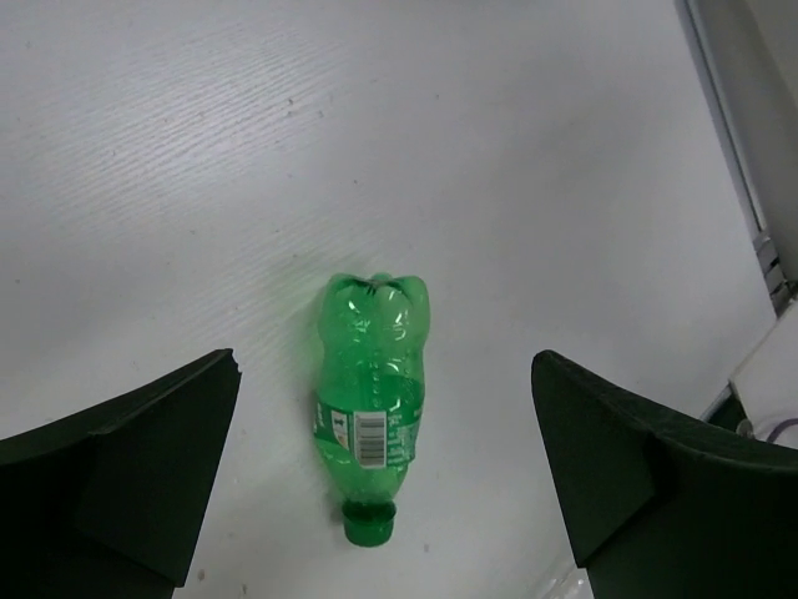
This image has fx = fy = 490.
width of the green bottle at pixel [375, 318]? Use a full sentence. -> The span of the green bottle at pixel [375, 318] from edge to edge is 2.2 in.
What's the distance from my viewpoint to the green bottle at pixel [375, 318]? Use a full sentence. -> From where the picture was taken, the green bottle at pixel [375, 318] is about 10.1 in away.
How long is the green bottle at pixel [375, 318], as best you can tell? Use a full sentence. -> Physically, the green bottle at pixel [375, 318] is about 6.3 in in length.
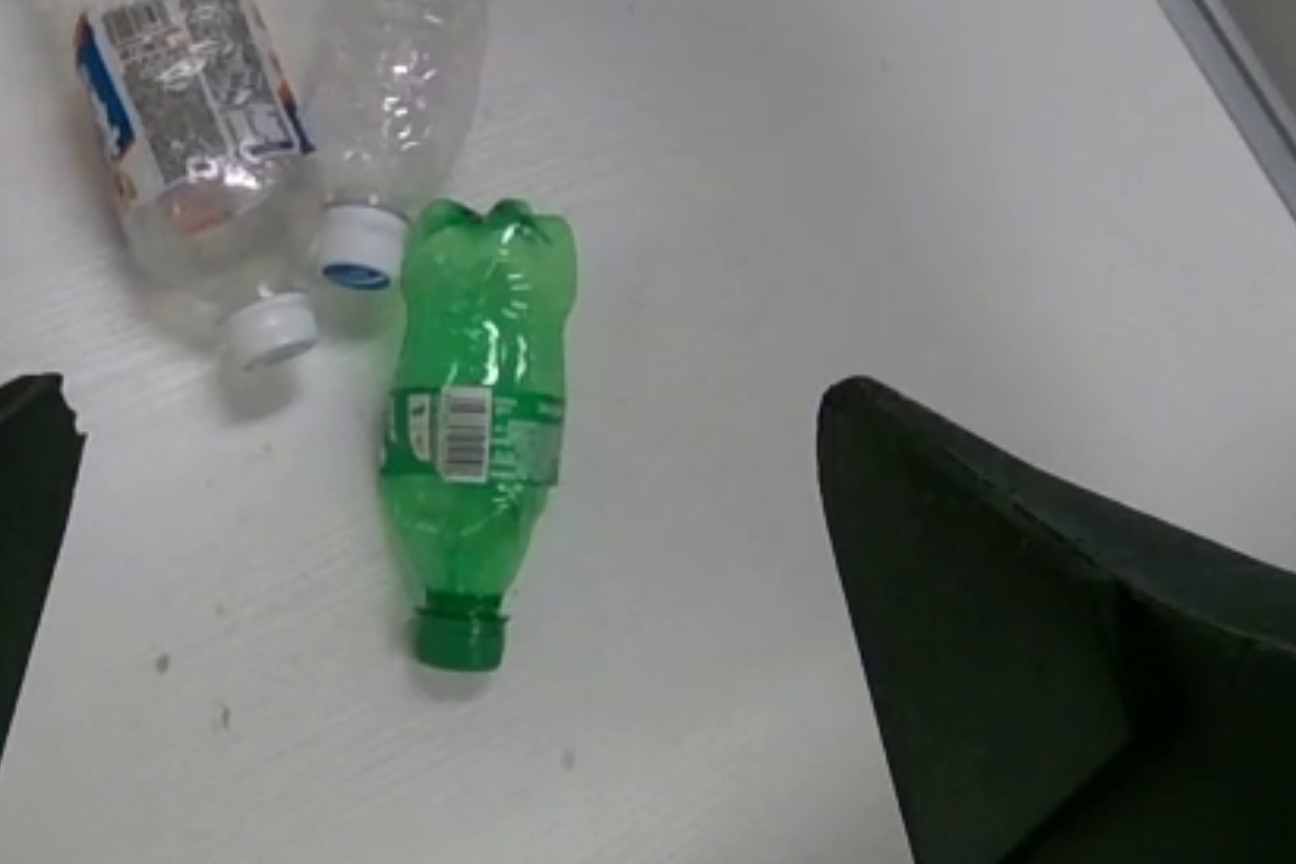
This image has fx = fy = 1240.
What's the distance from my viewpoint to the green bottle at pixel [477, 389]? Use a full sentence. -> From where the picture was taken, the green bottle at pixel [477, 389] is about 16.1 in away.
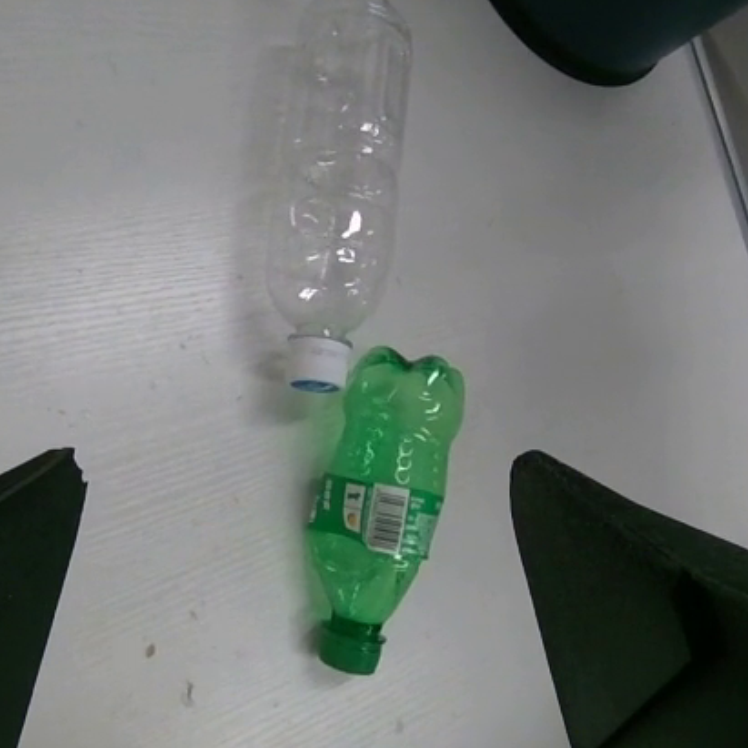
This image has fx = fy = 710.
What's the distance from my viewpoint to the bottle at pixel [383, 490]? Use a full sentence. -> From where the picture was taken, the bottle at pixel [383, 490] is about 13.2 in away.
